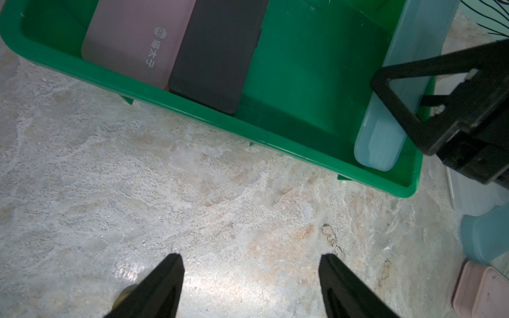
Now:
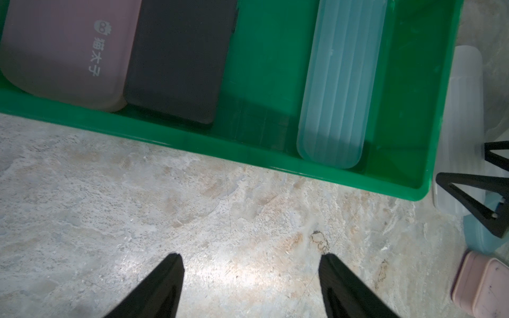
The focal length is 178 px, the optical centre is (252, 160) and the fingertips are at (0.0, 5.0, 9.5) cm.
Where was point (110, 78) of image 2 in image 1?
[160, 71]
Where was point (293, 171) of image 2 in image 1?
[301, 155]
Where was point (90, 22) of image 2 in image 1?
[152, 28]
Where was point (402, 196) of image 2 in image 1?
[393, 191]
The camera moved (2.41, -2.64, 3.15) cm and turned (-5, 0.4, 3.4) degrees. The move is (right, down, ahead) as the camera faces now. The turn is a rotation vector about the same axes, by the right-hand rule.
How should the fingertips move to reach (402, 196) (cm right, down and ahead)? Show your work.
In image 1: (393, 191)
Lens distortion: small
With the camera's turn undone = (393, 191) rotated by (5, -0.4, -3.4) degrees = (391, 167)
Disparity in y = 167 - 196 = -29 px
Pixels from centre = 167 - 160 = 7 px
Depth = (focal length * move down - pixels from centre * move ahead) / disparity = (178 * (-2.64) - 7 * 3.15) / (-29) = (-469.92 - 22.05) / (-29) = -491.97 / (-29) = 17.0 cm
Right of the camera ~ 14.4 cm
Down from the camera ~ 3.2 cm
Offset = (right, down, depth) - fingertips = (14.4, 3.2, 17.0) - (0.0, 5.0, 9.5) = (14.4, -1.8, 7.5) cm
Would the fingertips close on that exact spot? no
